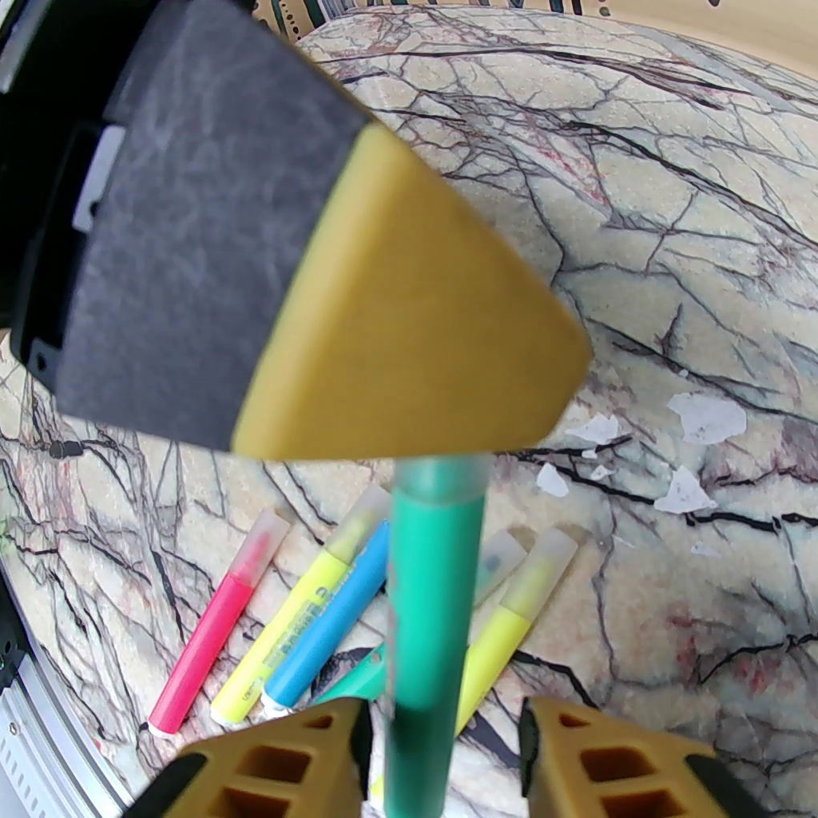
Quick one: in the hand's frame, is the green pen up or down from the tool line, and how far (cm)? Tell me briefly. Approximately 2.4 cm up.
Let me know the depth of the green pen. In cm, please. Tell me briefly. Maybe 7.7 cm.
